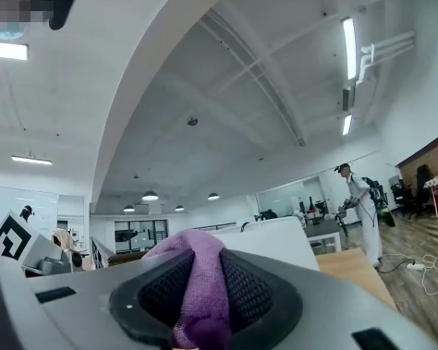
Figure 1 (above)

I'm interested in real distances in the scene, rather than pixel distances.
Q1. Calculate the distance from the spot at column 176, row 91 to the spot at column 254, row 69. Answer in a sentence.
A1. The segment joining the spot at column 176, row 91 and the spot at column 254, row 69 has a length of 1.57 m.

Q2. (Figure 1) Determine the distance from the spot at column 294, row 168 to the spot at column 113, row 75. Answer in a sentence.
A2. Measured point to point, the spot at column 294, row 168 and the spot at column 113, row 75 are 6.49 m apart.

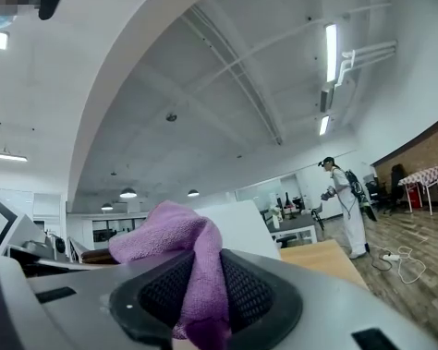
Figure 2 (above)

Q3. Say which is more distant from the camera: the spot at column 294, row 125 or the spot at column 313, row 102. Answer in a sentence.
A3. Looking at the spot at column 294, row 125 and the spot at column 313, row 102, the one further back is the spot at column 294, row 125.

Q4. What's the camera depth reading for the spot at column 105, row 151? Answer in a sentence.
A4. The distance from the camera to the spot at column 105, row 151 is 3.72 m.

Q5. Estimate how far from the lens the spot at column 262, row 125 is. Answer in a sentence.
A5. From the viewpoint of this photo, the spot at column 262, row 125 is 4.51 m away.

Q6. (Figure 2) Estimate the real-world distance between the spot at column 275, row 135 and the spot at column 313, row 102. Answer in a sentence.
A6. The segment joining the spot at column 275, row 135 and the spot at column 313, row 102 has a length of 1.77 m.

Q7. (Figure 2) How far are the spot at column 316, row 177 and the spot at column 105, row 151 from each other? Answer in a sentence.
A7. The real-world distance between the spot at column 316, row 177 and the spot at column 105, row 151 is approximately 7.77 m.

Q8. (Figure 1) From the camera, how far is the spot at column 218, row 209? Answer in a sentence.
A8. The spot at column 218, row 209 appears at a camera distance of 6.41 m.

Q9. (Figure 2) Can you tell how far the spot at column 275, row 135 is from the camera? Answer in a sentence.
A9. The z-distance from the camera to the spot at column 275, row 135 is 4.97 m.

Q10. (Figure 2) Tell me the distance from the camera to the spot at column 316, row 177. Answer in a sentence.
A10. The camera sees the spot at column 316, row 177 at a depth of 5.04 m.

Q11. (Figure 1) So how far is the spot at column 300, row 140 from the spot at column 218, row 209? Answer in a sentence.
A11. The distance of the spot at column 300, row 140 from the spot at column 218, row 209 is about 4.60 m.

